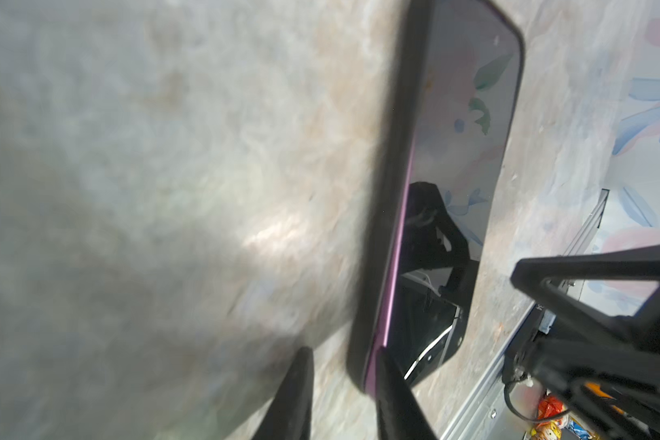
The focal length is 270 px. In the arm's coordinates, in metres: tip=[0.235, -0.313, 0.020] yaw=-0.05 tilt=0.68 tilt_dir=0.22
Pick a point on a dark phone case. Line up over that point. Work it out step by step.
Dark phone case: pixel (389, 188)
Where the gripper would land: (324, 343)
Error right in the picture ≈ 0.024 m
Error up in the picture ≈ 0.054 m
Picture right, in the arm's axes = (cos(yaw), sin(yaw)) = (cos(-0.05), sin(-0.05)) = (0.999, -0.050)
Picture up, in the arm's axes = (-sin(yaw), cos(yaw)) = (0.050, 0.999)
Move = error right × picture right + error up × picture up = 0.024 × (0.999, -0.050) + 0.054 × (0.050, 0.999) = (0.027, 0.053) m
Target = tip + move = (0.235, -0.313) + (0.027, 0.053) = (0.262, -0.260) m
Length of the move = √(0.027² + 0.053²) = 0.059 m
Lined up to begin with (within 0.02 m)? 0.059 ≥ 0.02, so no
